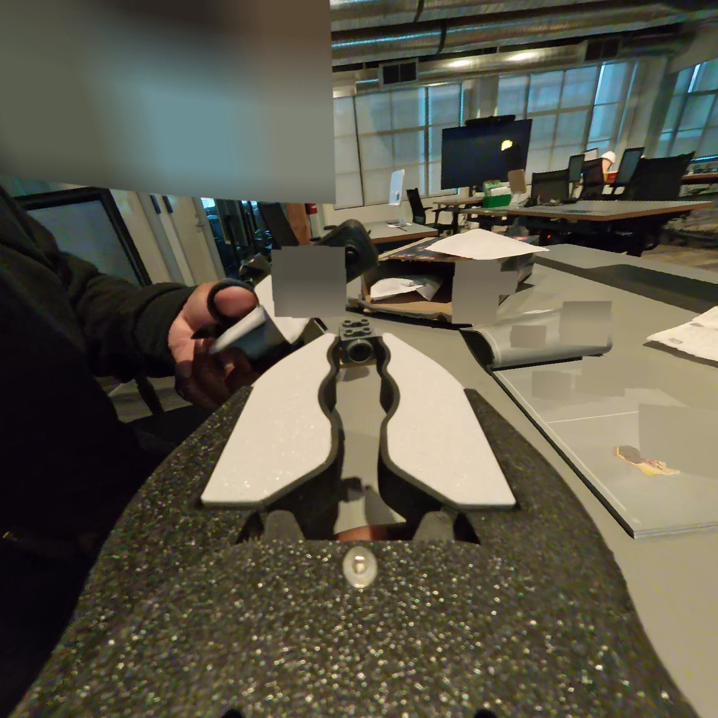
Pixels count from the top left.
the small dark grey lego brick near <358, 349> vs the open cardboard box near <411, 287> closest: The small dark grey lego brick.
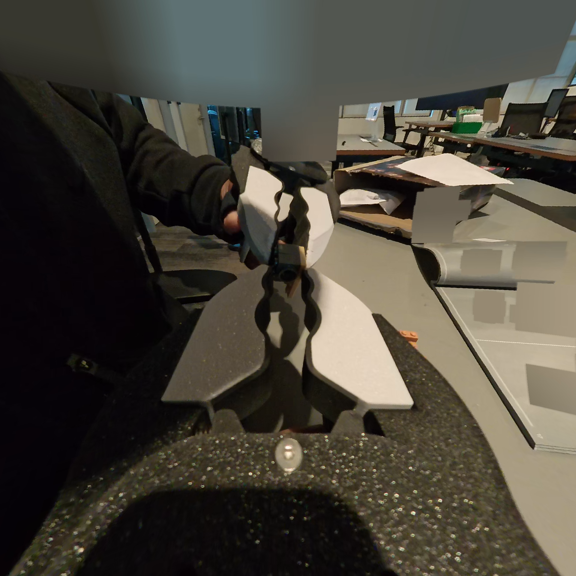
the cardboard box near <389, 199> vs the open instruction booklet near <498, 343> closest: The open instruction booklet.
